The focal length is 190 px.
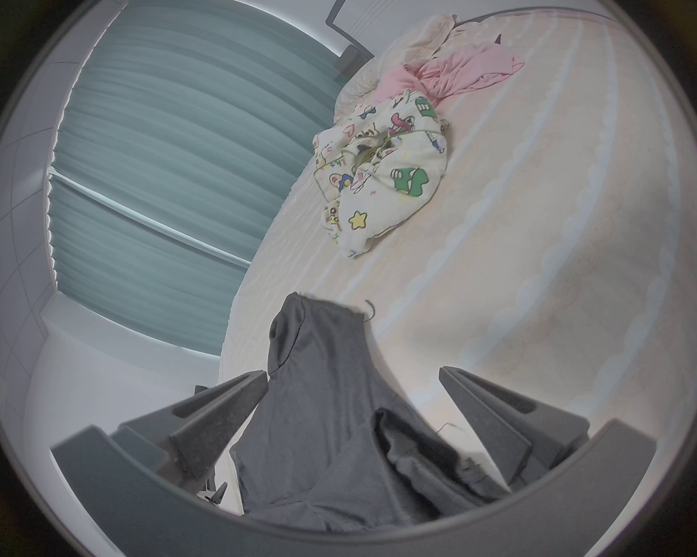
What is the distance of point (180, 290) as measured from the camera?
58.14 inches

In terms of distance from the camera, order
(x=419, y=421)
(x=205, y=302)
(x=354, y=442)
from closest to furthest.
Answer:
(x=419, y=421), (x=354, y=442), (x=205, y=302)

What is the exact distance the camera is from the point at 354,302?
9.20 inches

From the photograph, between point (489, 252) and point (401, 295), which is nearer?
point (489, 252)

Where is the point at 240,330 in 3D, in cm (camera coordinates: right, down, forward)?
(-47.4, 23.1, 75.0)

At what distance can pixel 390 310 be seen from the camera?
0.614ft

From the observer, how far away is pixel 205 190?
3.699 feet

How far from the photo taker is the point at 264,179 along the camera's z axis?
1.255 metres

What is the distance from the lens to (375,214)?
8.10 inches

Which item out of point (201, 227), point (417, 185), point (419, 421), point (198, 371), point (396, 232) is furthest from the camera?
point (198, 371)

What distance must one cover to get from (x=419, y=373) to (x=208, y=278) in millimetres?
1963

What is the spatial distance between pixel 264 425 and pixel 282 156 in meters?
1.531

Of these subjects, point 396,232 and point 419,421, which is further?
point 396,232

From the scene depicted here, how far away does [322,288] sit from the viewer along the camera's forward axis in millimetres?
307

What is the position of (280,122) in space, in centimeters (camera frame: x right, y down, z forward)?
(-48.2, -111.1, 105.3)

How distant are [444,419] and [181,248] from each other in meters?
1.949

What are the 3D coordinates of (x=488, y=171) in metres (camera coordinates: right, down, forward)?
(0.138, -0.106, 0.144)

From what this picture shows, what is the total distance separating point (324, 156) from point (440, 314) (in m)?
0.304

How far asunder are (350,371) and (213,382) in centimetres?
269.6

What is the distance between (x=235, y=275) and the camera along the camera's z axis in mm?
1619

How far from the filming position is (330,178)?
11.54 inches

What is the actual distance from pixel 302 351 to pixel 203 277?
1.785m

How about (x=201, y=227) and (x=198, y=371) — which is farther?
(x=198, y=371)
